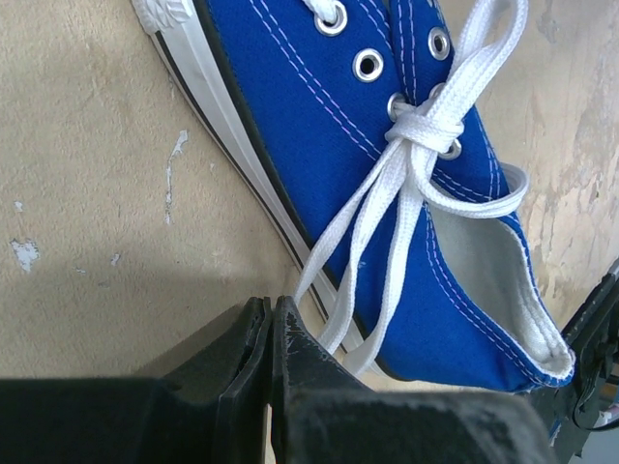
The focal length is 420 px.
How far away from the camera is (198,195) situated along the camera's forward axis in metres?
0.137

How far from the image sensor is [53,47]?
0.107 meters

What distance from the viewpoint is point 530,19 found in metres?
0.279

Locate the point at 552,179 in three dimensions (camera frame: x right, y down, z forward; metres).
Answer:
(0.186, -0.040, 0.323)

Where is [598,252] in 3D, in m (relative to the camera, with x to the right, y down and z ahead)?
(0.279, 0.020, 0.408)

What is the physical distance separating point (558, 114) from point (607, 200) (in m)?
0.151

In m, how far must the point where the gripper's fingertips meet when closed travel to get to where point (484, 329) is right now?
0.077

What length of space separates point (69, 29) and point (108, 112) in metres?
0.023

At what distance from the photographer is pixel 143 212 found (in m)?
0.125

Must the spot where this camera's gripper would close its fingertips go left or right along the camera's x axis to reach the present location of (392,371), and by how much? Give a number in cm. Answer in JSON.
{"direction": "right", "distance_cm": 4.5}

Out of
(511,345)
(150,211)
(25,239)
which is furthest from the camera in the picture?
(511,345)

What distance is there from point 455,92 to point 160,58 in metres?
0.088

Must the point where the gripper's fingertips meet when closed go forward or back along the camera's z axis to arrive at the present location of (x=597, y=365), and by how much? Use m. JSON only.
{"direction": "forward", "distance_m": 0.235}

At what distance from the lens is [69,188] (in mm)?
112

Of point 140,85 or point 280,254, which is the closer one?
point 140,85

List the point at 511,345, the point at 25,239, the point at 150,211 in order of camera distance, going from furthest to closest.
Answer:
1. the point at 511,345
2. the point at 150,211
3. the point at 25,239

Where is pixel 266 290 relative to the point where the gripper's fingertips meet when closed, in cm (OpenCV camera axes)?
(-0.4, -0.4, 1.0)

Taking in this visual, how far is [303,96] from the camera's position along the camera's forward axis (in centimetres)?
12.2

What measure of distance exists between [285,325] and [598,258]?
0.415 meters

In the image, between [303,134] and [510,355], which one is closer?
[303,134]

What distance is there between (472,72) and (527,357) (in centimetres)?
10.1

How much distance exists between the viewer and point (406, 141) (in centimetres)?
12.6

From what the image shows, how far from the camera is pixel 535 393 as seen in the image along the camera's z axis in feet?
1.075

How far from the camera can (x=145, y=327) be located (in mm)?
128

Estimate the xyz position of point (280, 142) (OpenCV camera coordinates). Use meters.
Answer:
(-0.009, -0.027, 0.124)

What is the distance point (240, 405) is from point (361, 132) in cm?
9.3
